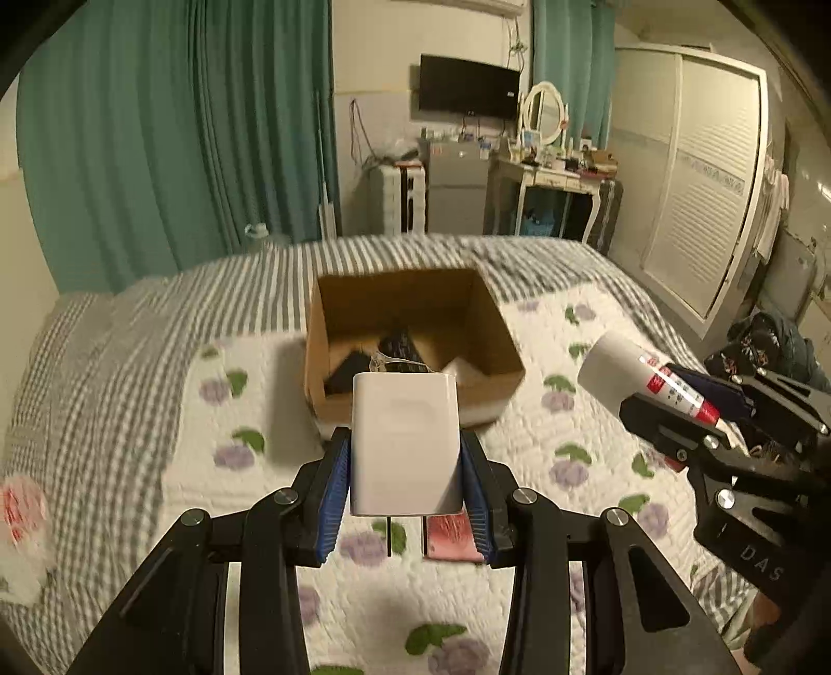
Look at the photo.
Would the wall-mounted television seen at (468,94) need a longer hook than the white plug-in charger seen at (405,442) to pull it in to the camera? Yes.
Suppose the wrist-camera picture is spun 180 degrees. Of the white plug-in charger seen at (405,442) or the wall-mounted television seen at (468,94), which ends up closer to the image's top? The white plug-in charger.
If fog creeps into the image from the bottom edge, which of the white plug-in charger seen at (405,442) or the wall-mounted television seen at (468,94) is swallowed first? The white plug-in charger.
